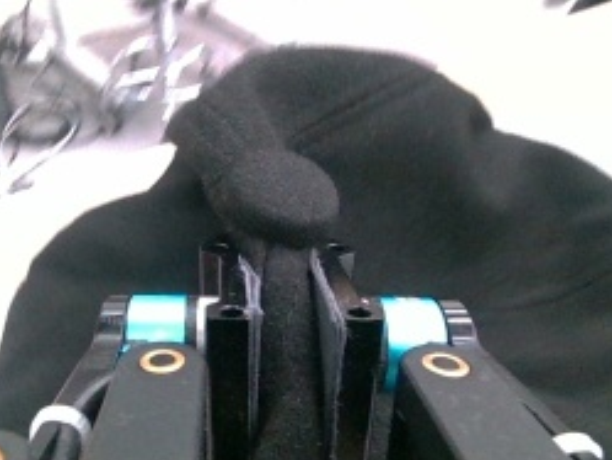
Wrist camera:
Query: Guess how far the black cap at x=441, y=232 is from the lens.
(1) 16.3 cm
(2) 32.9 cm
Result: (1)
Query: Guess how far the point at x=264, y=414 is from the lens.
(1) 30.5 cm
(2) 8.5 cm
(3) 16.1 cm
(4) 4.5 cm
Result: (2)
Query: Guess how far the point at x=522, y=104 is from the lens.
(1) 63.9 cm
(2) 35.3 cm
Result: (2)
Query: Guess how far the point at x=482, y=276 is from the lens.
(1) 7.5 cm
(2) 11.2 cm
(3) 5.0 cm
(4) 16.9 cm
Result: (4)
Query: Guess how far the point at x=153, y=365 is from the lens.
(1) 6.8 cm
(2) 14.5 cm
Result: (1)
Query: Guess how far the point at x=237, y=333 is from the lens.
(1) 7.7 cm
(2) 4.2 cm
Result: (1)
